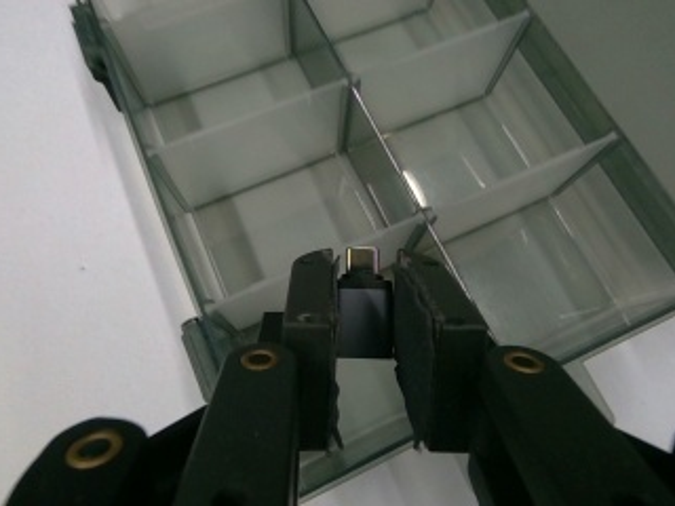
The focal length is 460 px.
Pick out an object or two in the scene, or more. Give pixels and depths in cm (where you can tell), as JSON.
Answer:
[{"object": "organizer box", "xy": [463, 190]}, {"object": "small adapter", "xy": [361, 287], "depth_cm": 9.4}]

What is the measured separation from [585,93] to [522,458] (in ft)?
0.414

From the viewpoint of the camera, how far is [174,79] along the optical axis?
0.169 metres

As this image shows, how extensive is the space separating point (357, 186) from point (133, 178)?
0.084 meters

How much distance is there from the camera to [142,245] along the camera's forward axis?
0.162 metres

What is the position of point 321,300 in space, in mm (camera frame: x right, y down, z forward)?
(-3, 9, 82)

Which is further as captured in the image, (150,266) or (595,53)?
(595,53)

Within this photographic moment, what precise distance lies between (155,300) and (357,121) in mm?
91

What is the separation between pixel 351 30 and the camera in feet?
0.620

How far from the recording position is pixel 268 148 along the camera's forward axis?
0.151 metres

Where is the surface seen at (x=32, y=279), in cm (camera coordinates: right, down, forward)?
(-10.7, 0.9, 15.6)

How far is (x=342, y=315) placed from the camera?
0.305 feet

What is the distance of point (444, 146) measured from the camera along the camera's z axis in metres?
0.179

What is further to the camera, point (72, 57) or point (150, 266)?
point (72, 57)

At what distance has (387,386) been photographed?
15.1 centimetres

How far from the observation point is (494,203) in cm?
14.6

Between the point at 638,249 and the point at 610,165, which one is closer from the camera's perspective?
the point at 610,165
